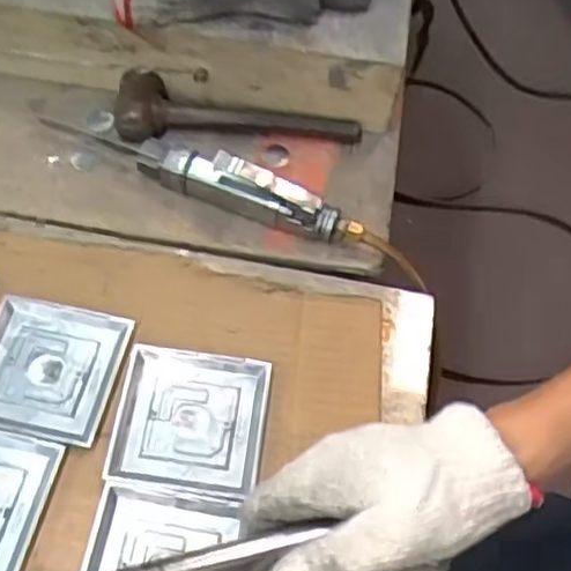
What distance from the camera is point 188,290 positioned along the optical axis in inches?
20.50

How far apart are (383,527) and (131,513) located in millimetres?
165

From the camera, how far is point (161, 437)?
17.97 inches

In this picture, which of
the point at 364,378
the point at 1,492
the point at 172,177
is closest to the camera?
the point at 1,492

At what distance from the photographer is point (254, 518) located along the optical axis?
0.360 metres

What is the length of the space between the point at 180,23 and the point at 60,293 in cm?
22.0

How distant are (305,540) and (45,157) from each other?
1.244 feet

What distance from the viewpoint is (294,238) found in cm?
54.1

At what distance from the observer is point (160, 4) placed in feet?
1.824

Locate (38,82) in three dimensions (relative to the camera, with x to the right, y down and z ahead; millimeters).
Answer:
(-206, -169, 624)

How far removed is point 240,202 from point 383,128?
134 mm

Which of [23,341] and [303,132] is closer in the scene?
[23,341]

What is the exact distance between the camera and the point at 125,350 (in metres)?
0.486

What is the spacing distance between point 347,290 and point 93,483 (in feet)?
0.693

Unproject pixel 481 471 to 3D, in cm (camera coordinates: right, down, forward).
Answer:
(9.0, 8.6, 34.6)

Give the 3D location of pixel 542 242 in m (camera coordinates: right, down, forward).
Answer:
(0.517, -0.087, 1.522)

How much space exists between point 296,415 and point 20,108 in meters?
0.353

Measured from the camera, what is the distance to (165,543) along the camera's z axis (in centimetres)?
42.5

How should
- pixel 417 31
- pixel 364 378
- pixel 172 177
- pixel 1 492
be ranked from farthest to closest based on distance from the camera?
pixel 417 31 > pixel 172 177 > pixel 364 378 > pixel 1 492

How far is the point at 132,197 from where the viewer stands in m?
0.566

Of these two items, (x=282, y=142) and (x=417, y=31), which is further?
(x=417, y=31)

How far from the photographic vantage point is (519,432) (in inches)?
14.19
